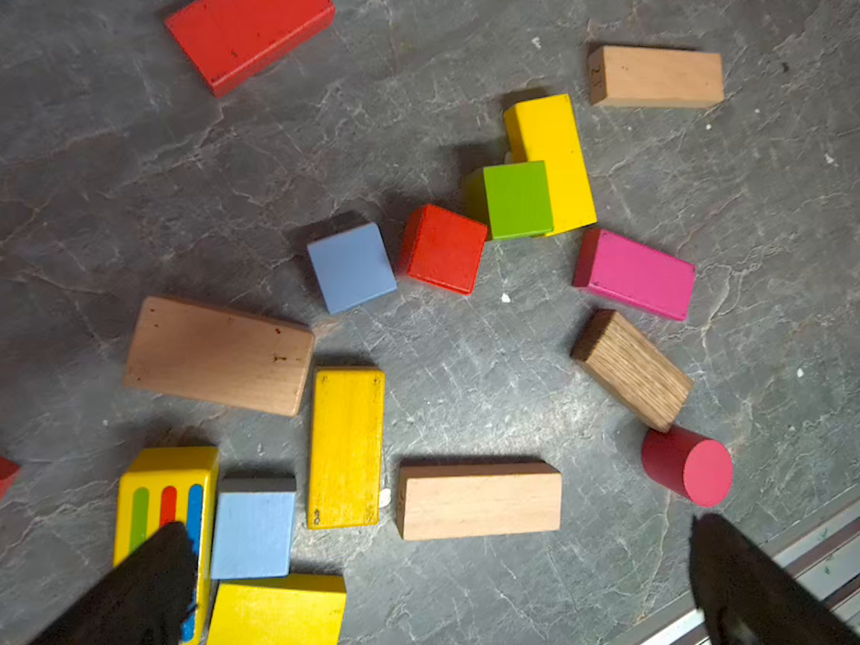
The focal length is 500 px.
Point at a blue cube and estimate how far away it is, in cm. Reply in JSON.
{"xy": [351, 259], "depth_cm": 21.0}
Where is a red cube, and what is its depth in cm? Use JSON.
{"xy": [445, 238], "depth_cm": 20.7}
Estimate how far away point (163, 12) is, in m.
0.20
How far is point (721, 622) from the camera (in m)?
0.09
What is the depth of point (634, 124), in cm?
27.2
